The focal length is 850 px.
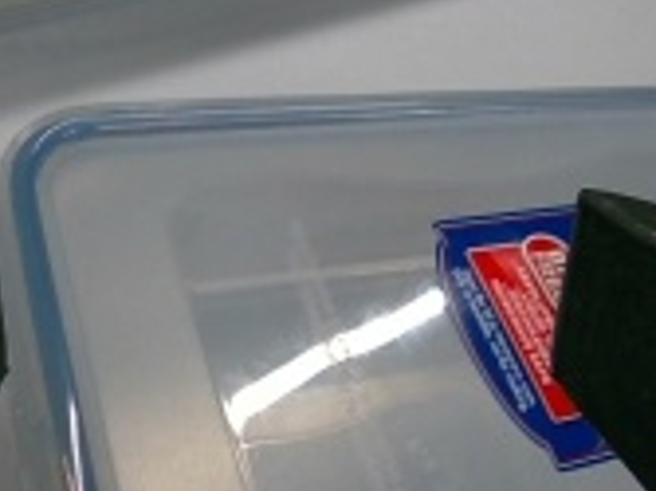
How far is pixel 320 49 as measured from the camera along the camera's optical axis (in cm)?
29.8

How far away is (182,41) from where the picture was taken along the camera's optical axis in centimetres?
27.7

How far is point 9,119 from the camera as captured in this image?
0.766 ft

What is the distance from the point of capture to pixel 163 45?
274 mm

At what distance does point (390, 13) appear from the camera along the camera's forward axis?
0.324 metres

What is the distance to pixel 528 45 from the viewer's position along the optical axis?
0.340 m

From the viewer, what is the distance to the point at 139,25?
275 millimetres

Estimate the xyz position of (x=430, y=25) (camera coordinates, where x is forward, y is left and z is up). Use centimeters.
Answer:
(32.7, -3.7, 8.2)

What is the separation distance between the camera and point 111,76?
25.7 centimetres

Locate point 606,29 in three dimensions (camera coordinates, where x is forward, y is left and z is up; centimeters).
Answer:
(36.4, -11.2, 8.8)

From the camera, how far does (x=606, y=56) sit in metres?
0.353
